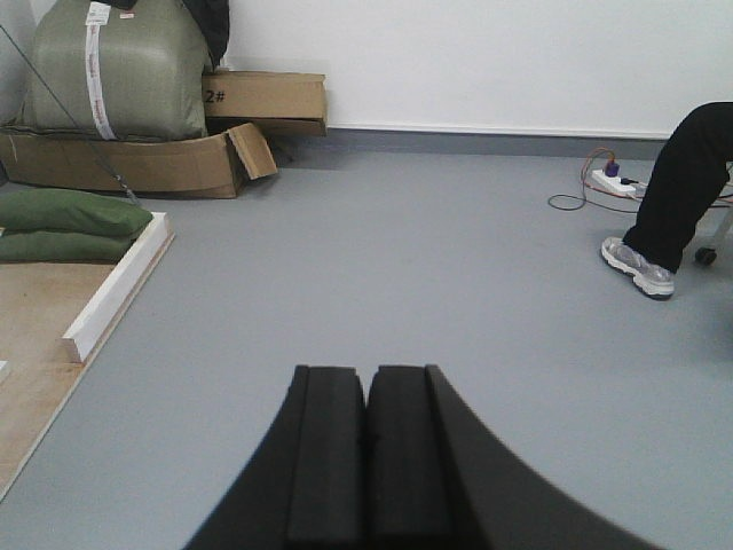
Depth reading at the spot at pixel 45,474 (m)? No need to be exact. Answer: 1.2
Estimate the camera's range to the spot at pixel 613,348. In m, please. No need to be exact. Answer: 1.5
Please report the distance between the lens and the spot at pixel 81,414. In m, please. No need to be exact. Answer: 1.3
Range to the spot at pixel 509,390 (m)? No need to be exact. Answer: 1.4
